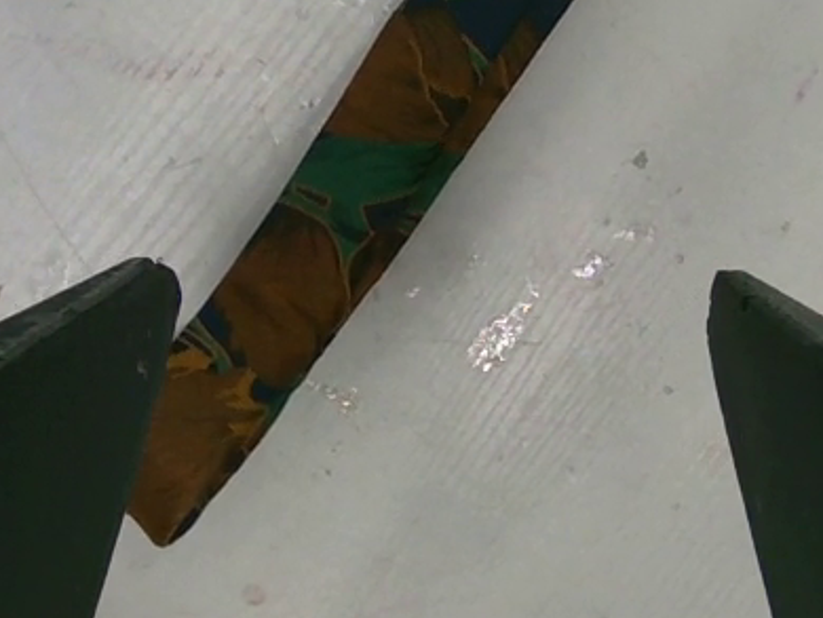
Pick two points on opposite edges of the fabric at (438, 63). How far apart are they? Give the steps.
Actual span ≈ 3.8 cm
Edge pixels: (386, 25), (496, 106)
Apparent span = √((496 - 386)² + (106 - 25)²) = 137 px
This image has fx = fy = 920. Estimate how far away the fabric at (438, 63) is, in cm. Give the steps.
Distance from the camera = focal length · actual span / apparent span = 920 · 3.8 / 137 = 25.5 cm
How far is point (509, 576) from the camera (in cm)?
27.1
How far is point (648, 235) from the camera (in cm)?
26.9
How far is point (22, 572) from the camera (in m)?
0.10
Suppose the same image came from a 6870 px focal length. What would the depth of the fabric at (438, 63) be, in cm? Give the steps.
Distance from the camera = focal length · actual span / apparent span = 6870 · 3.8 / 137 = 190.6 cm
